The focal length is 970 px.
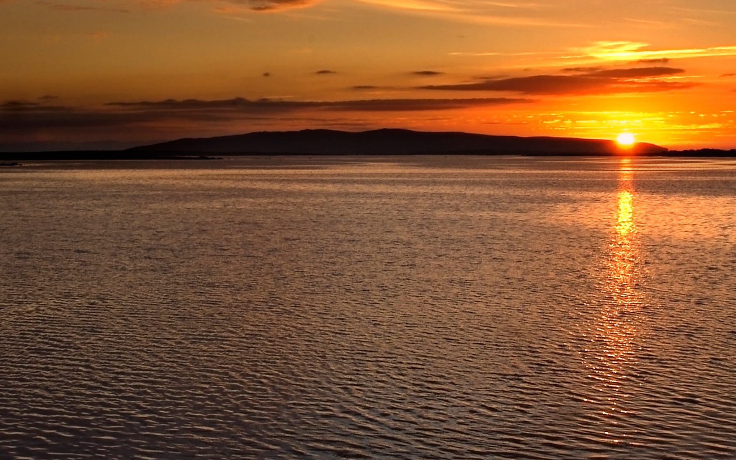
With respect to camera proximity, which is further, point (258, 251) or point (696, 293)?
point (258, 251)

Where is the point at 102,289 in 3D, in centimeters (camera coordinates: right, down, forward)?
(-1410, 314, 5147)

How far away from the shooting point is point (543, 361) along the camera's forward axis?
34.3 meters

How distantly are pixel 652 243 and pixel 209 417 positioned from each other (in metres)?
59.1

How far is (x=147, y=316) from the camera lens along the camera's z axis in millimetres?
43138

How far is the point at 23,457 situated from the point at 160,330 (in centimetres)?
1612

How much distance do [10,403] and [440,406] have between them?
1258 centimetres

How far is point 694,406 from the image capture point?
28.6 metres

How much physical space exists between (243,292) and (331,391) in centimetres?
2177

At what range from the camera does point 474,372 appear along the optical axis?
32.3 meters

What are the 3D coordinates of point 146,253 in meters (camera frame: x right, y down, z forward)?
(-15.79, 1.64, 69.04)

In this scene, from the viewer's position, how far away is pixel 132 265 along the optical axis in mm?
61775

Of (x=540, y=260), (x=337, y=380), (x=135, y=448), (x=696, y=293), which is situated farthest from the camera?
(x=540, y=260)

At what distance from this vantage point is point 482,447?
24726 mm

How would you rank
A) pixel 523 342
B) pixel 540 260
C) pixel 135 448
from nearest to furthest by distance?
pixel 135 448, pixel 523 342, pixel 540 260

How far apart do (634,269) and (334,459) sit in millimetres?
41767

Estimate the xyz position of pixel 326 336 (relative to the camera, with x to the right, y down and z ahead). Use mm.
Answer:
(-1679, 4145, 38734)

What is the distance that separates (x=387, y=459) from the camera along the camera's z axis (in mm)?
23772

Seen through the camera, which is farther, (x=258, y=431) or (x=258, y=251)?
(x=258, y=251)

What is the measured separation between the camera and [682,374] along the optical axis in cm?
3273

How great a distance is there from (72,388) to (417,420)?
11.1 m

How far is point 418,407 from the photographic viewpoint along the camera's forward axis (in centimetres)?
2817

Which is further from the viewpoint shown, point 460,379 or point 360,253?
point 360,253
